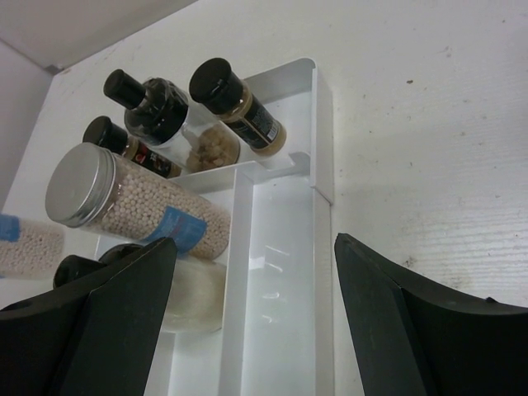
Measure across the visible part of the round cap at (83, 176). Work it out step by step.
Actual span ≈ 5.5 cm
Opposite edges: (64, 224), (96, 146)
Apparent span = sqrt((96 - 64)^2 + (224 - 146)^2) = 84 px
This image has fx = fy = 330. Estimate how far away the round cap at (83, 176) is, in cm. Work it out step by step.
Distance from the camera = focal length * actual span / apparent span = 330 * 5.5 / 84 = 21.6 cm
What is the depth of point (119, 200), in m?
0.218
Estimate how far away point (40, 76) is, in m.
0.771
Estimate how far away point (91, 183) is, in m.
0.203
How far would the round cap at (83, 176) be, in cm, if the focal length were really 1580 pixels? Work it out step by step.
Distance from the camera = focal length * actual span / apparent span = 1580 * 5.5 / 84 = 103.5 cm
